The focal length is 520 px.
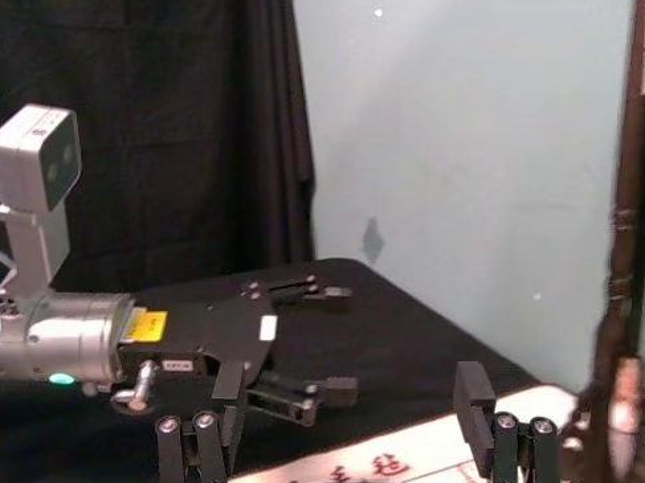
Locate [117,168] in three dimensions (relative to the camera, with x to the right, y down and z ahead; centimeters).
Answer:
(-34.0, -12.1, 85.9)

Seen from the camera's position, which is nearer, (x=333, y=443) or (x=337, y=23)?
(x=333, y=443)

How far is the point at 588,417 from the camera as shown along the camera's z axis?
0.303 meters

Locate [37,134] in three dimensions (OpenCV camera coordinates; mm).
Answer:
(-133, -50, 241)

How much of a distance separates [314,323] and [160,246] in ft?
1.349

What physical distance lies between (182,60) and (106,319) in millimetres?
658

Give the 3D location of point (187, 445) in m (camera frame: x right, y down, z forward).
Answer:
(-0.034, 0.052, 0.136)

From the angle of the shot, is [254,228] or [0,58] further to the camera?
[254,228]

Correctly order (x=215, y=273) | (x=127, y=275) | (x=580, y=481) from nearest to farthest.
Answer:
(x=580, y=481) → (x=127, y=275) → (x=215, y=273)

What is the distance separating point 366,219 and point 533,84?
0.381 metres

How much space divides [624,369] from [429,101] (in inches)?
15.51

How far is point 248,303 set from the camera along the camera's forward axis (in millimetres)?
350

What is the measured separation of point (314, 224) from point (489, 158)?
521 mm

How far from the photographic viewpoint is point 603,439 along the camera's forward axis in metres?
0.299

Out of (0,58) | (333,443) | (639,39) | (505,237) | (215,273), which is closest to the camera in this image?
(639,39)

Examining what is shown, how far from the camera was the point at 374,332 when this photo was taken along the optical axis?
1.978 ft

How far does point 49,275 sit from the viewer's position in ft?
0.968

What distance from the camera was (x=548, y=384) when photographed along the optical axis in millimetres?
477

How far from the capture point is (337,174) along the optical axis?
2.861 ft

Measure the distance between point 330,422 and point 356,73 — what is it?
1.634 ft

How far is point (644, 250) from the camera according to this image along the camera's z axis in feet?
0.822

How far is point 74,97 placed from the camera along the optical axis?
0.804 metres
